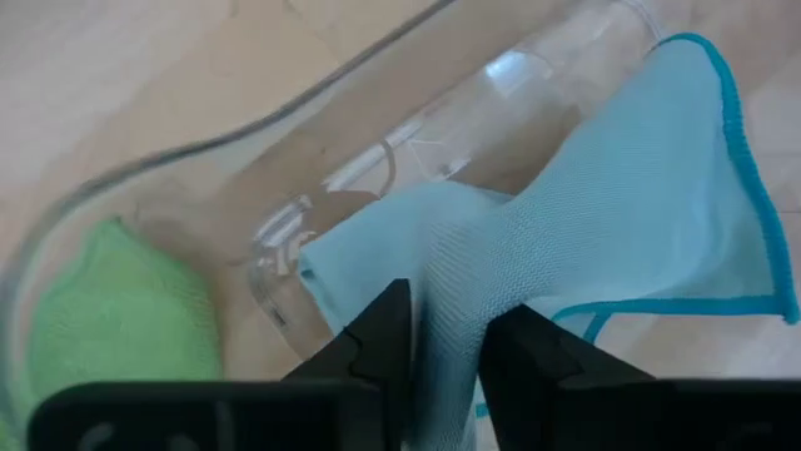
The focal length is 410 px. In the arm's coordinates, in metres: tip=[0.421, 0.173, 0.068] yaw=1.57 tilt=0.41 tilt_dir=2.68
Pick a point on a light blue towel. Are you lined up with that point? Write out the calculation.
Light blue towel: at (555, 244)
Spot straight below the gripper: (398, 276)
Gap right in the picture: about 0.022 m
Gap up in the picture: about 0.015 m
Picture right, in the arm's axes = (cos(yaw), sin(yaw)) = (cos(1.57), sin(1.57)) = (0.001, 1.000)
Picture up, in the arm's axes = (-sin(yaw), cos(yaw)) = (-1.000, 0.001)
Move = gap right * picture right + gap up * picture up = 0.022 * (0.001, 1.000) + 0.015 * (-1.000, 0.001) = (-0.015, 0.022) m
Goal = tip + move = (0.421, 0.173) + (-0.015, 0.022) = (0.406, 0.195) m
Distance to move = sqrt((-0.015)^2 + 0.022^2) = 0.027 m
Lined up (within 0.02 m)? 0.027 >= 0.02, so no
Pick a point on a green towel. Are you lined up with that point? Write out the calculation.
Green towel: at (123, 327)
Spot straight below the gripper: (398, 276)
Gap right in the picture: about -0.103 m
Gap up in the picture: about -0.016 m
Picture right, in the arm's axes = (cos(yaw), sin(yaw)) = (cos(1.57), sin(1.57)) = (0.001, 1.000)
Picture up, in the arm's axes = (-sin(yaw), cos(yaw)) = (-1.000, 0.001)
Move = gap right * picture right + gap up * picture up = -0.103 * (0.001, 1.000) + (-0.016) * (-1.000, 0.001) = (0.016, -0.103) m
Goal = tip + move = (0.421, 0.173) + (0.016, -0.103) = (0.437, 0.070) m
Distance to move = sqrt(0.016^2 + (-0.103)^2) = 0.104 m
Lined up (within 0.02 m)? 0.104 >= 0.02, so no
